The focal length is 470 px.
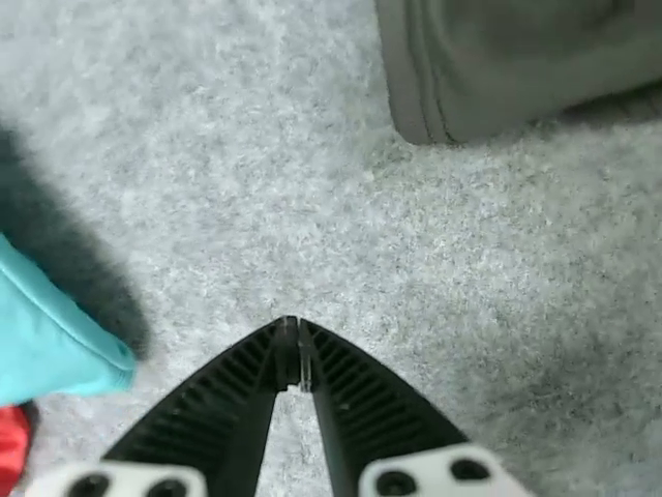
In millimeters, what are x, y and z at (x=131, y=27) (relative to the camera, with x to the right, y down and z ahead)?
(-64, -73, 160)

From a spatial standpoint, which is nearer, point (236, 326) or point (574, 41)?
point (574, 41)

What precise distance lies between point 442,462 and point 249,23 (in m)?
0.142

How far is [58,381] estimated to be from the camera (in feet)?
0.564

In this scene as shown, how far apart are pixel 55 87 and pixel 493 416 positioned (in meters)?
0.212

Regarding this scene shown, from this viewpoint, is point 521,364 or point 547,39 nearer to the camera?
point 547,39

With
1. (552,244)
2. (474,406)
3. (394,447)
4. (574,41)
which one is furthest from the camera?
(474,406)

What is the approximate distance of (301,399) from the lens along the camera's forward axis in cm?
20.2

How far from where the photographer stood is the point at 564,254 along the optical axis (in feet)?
0.580

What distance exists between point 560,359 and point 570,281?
0.109 ft

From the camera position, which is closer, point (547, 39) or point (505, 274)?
point (547, 39)

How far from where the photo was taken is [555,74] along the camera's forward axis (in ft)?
0.501

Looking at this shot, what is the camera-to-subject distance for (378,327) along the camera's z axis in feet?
0.624

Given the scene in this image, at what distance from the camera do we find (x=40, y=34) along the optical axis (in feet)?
0.533

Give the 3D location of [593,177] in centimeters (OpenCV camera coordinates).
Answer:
(9.7, -2.4, 16.7)

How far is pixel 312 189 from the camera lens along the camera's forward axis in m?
0.173

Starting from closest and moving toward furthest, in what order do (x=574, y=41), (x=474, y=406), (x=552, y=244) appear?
(x=574, y=41) < (x=552, y=244) < (x=474, y=406)

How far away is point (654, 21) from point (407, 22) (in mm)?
79

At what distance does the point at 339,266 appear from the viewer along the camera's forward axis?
0.183 meters

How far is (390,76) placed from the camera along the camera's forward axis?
15.8cm

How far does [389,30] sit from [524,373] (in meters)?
0.141

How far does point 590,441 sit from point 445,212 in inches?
4.62

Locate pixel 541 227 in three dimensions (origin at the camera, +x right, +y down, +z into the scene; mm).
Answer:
(81, -6, 174)
